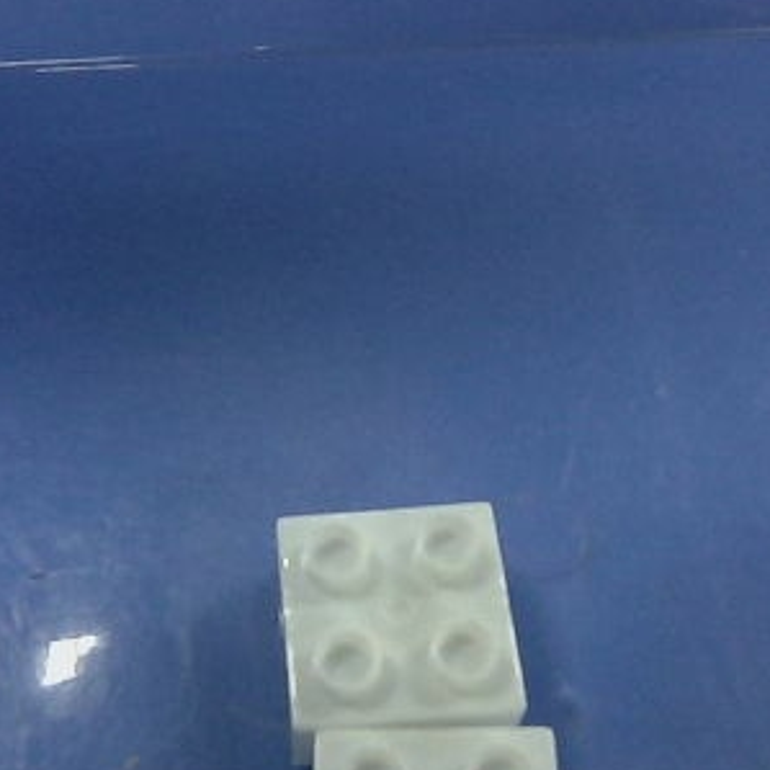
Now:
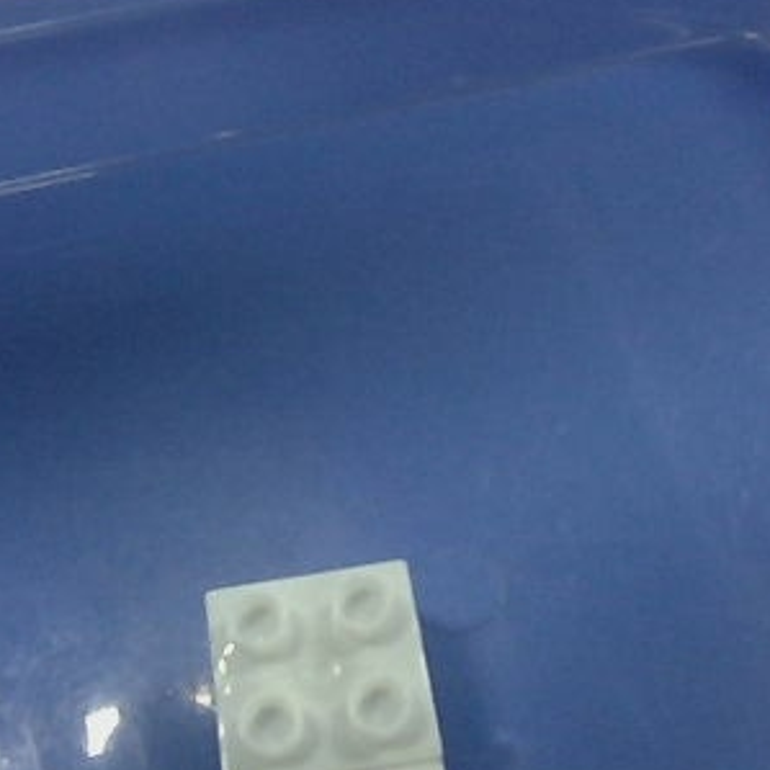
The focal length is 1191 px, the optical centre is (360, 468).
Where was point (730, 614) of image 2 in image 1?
out of view
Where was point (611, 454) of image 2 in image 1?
[709, 424]
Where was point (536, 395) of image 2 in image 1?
[638, 354]
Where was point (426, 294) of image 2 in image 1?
[534, 236]
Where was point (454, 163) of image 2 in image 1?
[576, 110]
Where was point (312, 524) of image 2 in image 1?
[392, 449]
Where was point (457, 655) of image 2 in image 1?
[528, 603]
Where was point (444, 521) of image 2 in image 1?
[529, 466]
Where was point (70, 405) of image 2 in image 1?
[152, 292]
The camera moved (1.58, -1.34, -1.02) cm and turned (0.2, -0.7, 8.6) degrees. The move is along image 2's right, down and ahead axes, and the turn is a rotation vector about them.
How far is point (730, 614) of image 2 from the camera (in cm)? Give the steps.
Match in image 1: out of view, so can't triangulate
Depth by eye ≈ 20.1 cm
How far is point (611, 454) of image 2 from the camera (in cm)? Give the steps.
Match in image 1: (709, 424)
Lens distortion: small
Corrected for the turn = (709, 424) rotated by (-0.2, 0.7, -8.6) degrees = (714, 375)
Shift in x = 714 − 611 = 103 px
Pixels from centre = 714 − 360 = 354 px
Depth = (focal length × move right − pixels from centre × move ahead) ÷ shift = (1191 × 1.58 − 354 × (-1.02)) ÷ 103 = (1881.78 − (-361.08)) ÷ 103 = 2242.86 ÷ 103 = 21.8 cm
